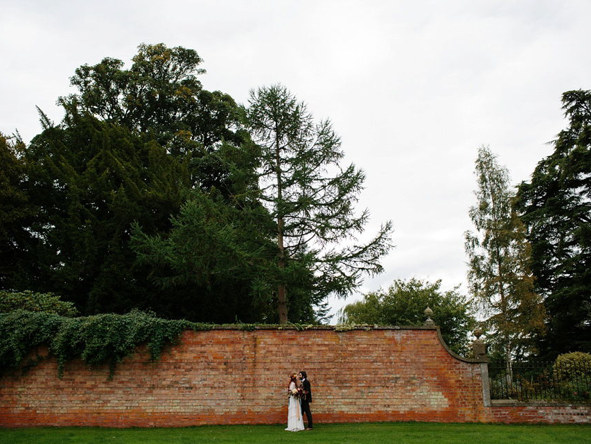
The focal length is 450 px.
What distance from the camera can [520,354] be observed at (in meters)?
21.3

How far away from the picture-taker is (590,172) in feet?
71.9

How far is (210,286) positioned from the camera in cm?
1586

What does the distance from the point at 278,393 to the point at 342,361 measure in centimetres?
173

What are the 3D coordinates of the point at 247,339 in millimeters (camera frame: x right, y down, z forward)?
(-1188, 2869, 10921)

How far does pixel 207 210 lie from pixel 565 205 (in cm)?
1818

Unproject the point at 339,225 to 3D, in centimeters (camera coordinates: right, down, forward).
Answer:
(156, 13, 1578)

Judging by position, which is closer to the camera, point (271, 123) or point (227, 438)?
point (227, 438)

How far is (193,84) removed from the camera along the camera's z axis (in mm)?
28111

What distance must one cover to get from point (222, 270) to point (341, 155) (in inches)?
244

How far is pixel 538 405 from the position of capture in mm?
10839

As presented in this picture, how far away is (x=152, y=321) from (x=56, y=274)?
635cm

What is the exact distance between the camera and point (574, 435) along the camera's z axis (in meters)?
9.51

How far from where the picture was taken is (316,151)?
1655 cm

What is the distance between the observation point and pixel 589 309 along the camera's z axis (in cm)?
2085

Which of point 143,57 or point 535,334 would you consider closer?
point 535,334

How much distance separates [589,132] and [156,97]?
23.6m

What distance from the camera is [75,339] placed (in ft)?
33.5

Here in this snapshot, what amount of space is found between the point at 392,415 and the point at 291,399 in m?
2.60

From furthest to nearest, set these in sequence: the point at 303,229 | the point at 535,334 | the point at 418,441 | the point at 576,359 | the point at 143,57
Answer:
the point at 143,57
the point at 535,334
the point at 303,229
the point at 576,359
the point at 418,441

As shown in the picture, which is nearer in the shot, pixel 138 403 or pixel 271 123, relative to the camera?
pixel 138 403

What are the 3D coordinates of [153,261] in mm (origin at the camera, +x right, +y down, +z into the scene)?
(-4870, 1341, 15293)

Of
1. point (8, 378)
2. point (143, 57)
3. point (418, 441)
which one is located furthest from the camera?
point (143, 57)
